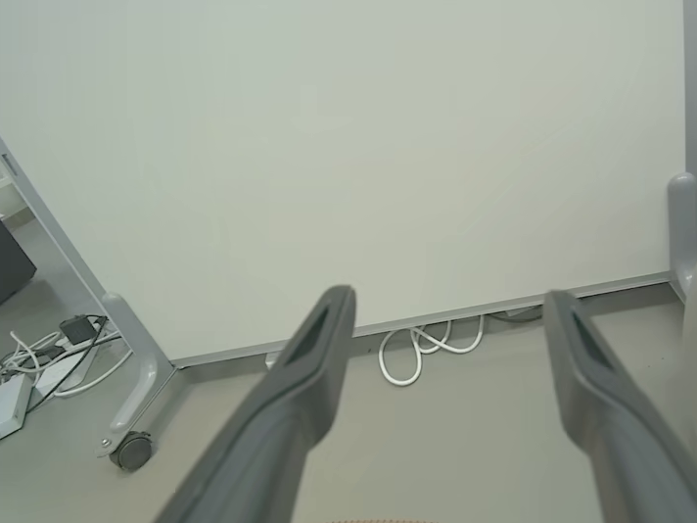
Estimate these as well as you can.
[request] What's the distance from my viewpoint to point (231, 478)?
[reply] Roughly 6.8cm
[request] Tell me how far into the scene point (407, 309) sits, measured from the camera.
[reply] Roughly 82.7cm
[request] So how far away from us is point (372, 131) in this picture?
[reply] Roughly 68.3cm
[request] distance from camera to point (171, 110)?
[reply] Roughly 73.9cm
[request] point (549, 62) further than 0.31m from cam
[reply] Yes
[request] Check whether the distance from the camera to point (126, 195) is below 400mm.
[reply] No
